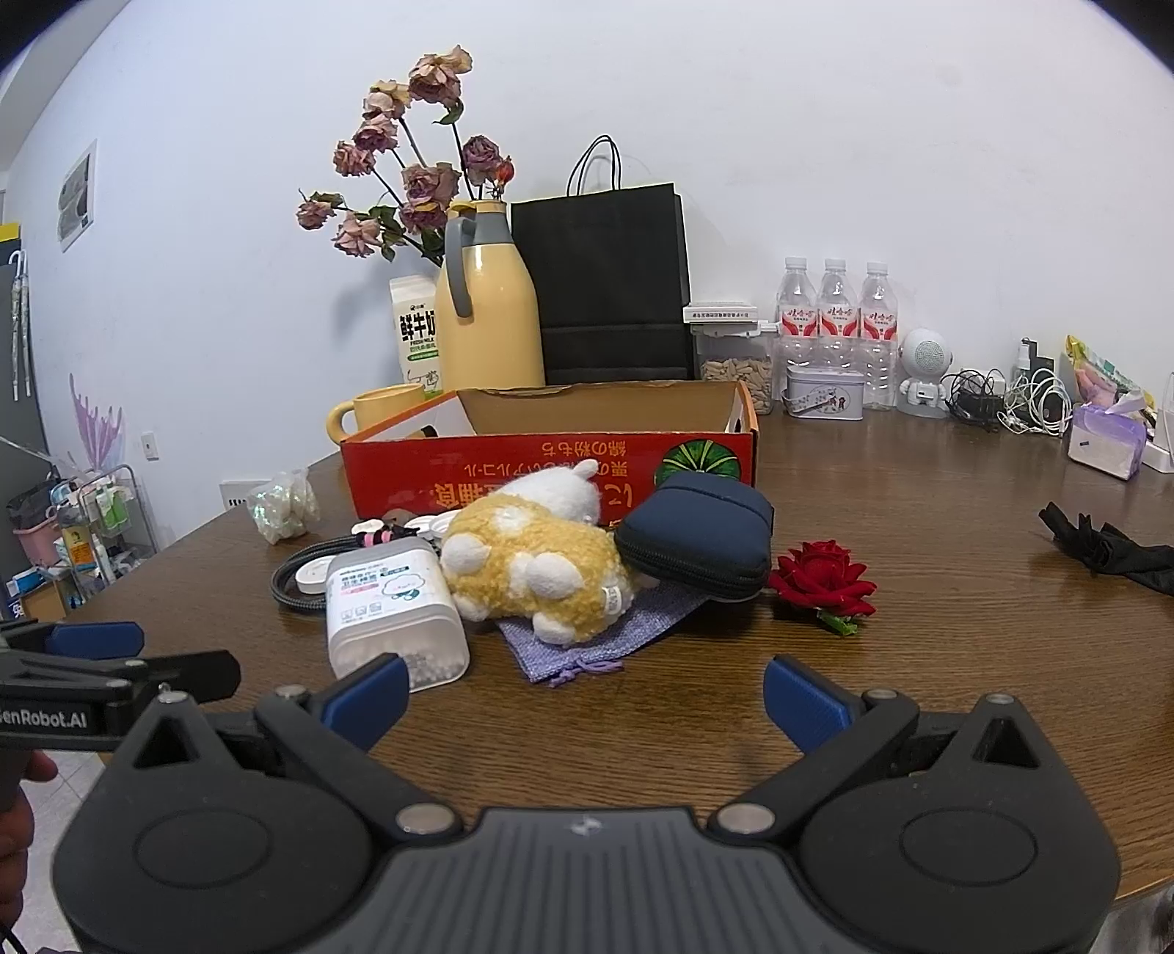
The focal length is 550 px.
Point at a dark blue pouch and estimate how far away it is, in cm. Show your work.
Pixel: (703, 531)
Opposite edges: (635, 509), (770, 553)
Size in the image = sqrt((770 - 635)^2 + (553 - 509)^2) = 142 px
Actual size ≈ 6.5 cm
Depth = focal length * actual size / size in the image = 550 * 6.5 / 142 = 25.2 cm
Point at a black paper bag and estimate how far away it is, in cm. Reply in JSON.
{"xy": [605, 256], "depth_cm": 69.5}
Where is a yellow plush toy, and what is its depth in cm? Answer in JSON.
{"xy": [527, 548], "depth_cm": 25.0}
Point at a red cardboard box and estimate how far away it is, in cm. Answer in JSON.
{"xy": [454, 448], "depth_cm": 39.4}
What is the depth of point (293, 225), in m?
0.901
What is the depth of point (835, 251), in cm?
69.0
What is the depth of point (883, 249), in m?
0.663
